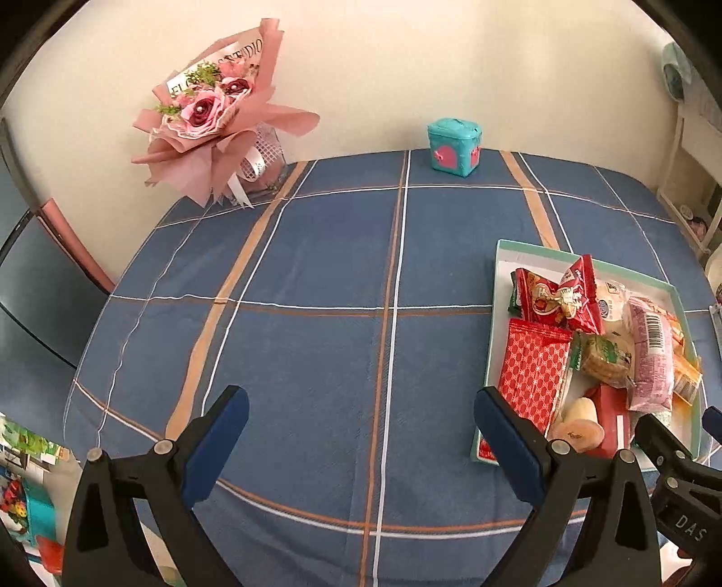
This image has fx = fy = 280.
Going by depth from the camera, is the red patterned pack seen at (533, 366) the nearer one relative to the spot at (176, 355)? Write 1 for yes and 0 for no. 1
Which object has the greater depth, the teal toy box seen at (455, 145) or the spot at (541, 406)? The teal toy box seen at (455, 145)
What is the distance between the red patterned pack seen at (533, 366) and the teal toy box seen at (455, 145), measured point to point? About 35.5 centimeters
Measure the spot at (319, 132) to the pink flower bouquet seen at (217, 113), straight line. About 26.7 centimeters
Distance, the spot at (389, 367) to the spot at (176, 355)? About 27.7 centimeters
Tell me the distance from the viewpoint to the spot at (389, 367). About 25.3 centimeters
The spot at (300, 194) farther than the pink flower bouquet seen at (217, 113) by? About 18.4 centimeters
